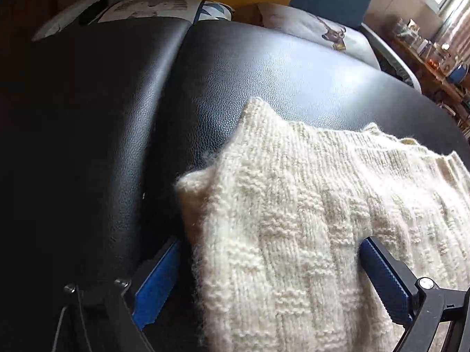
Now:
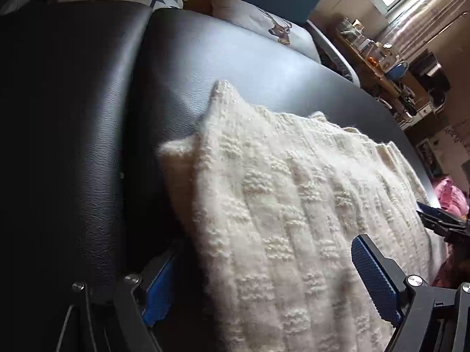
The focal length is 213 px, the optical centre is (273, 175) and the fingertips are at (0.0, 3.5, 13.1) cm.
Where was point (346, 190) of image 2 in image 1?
[391, 225]
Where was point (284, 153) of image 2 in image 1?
[320, 183]
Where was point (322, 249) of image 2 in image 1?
[347, 300]
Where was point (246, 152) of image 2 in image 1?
[270, 186]
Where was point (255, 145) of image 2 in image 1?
[282, 176]
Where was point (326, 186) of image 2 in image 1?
[366, 224]
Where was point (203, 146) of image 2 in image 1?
[215, 183]
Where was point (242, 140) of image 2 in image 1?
[267, 170]
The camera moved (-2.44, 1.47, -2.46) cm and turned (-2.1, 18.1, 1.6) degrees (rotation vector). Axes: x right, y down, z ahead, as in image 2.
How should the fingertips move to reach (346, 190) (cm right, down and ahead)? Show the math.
Same point in image 1: (391, 225)
Lens distortion: too large to triangulate
Depth ≈ 17.3 cm
Right of the camera ≈ 6.2 cm
Down from the camera ≈ 1.3 cm
From the fingertips = (right, down, depth) − fingertips = (6.2, 1.3, 17.3) − (0.0, 3.5, 13.1) = (6.2, -2.2, 4.2) cm
Between the fingers? no
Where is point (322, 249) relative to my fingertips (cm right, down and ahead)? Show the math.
Same point in image 1: (347, 300)
Lens distortion: too large to triangulate
Depth ≈ 12.9 cm
Right of the camera ≈ 3.1 cm
Down from the camera ≈ 4.8 cm
From the fingertips = (right, down, depth) − fingertips = (3.1, 4.8, 12.9) − (0.0, 3.5, 13.1) = (3.1, 1.3, -0.2) cm
Between the fingers? maybe
